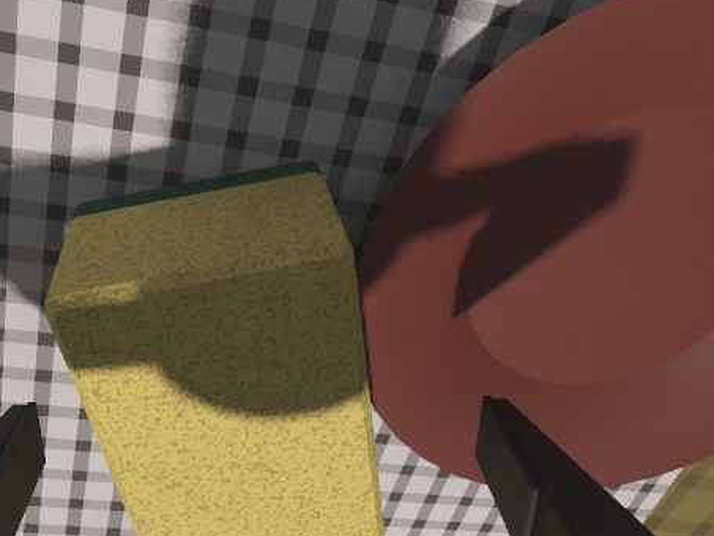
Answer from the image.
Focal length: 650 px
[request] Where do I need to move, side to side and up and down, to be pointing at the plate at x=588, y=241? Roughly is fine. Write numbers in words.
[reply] Three inches to the right and one inch up.
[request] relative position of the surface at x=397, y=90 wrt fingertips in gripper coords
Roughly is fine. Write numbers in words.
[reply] One inch to the right, three inches up and one inch forward.
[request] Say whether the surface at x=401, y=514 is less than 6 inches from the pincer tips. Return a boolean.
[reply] True
